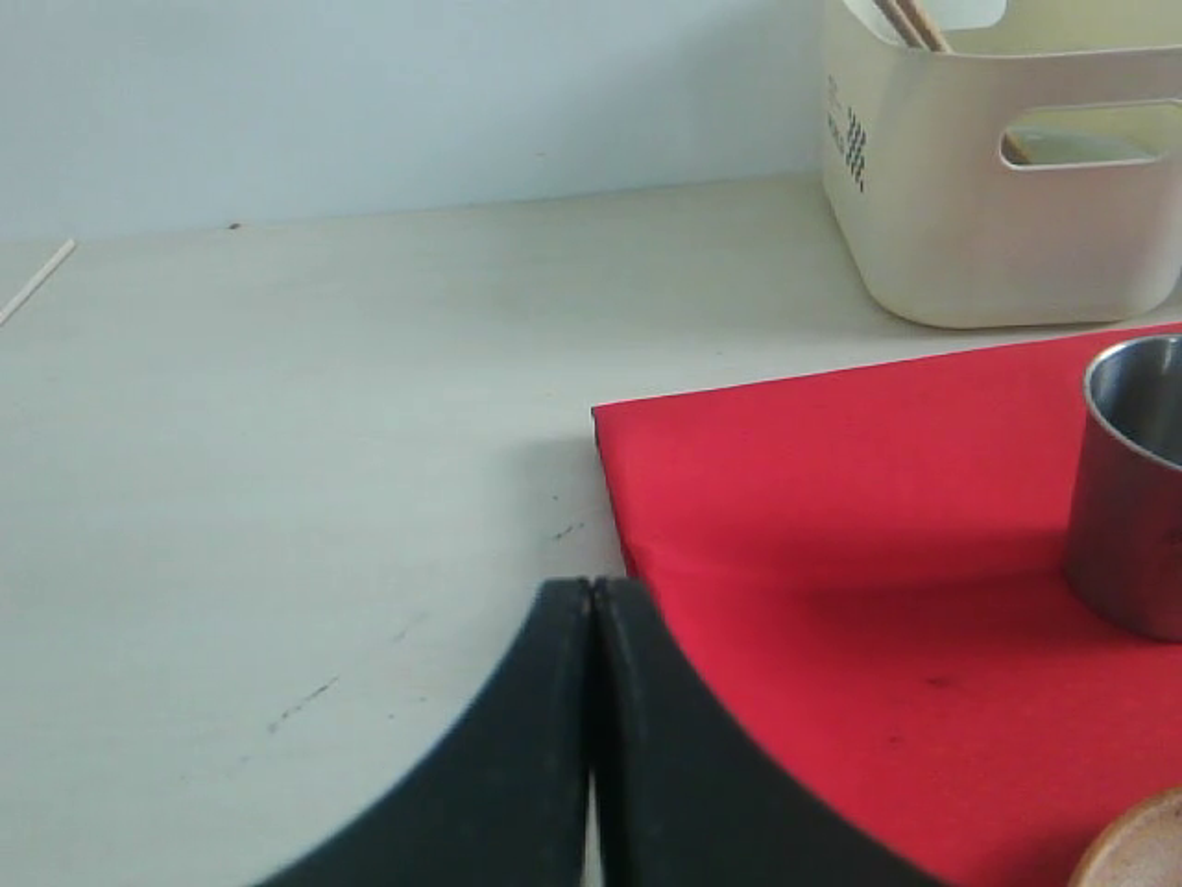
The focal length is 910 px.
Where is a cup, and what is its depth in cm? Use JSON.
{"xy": [1121, 558], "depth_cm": 29.0}
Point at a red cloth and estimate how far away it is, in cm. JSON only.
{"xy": [843, 536], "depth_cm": 34.7}
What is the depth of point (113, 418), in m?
0.480
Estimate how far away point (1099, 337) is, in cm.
43.4
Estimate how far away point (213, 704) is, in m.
0.324
